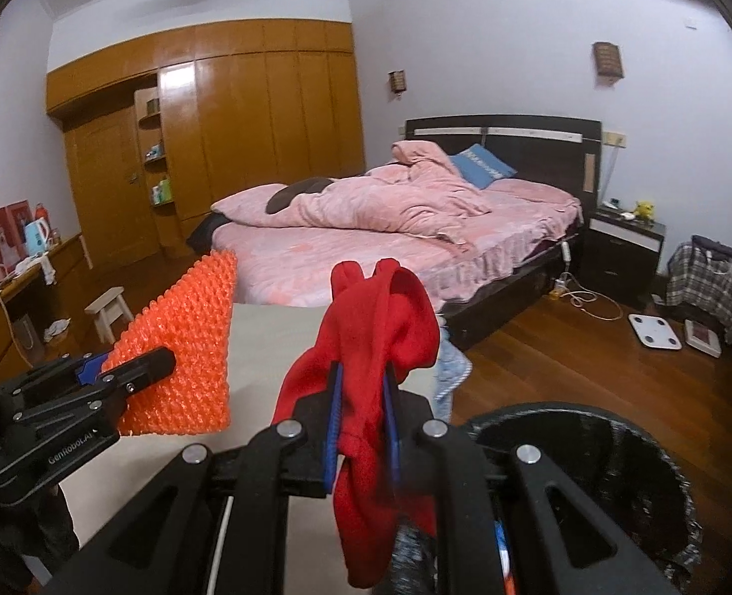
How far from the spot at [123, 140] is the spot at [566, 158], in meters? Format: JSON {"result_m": 4.25}
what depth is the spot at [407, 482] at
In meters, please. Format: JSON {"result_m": 0.06}
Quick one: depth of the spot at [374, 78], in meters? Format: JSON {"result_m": 2.89}
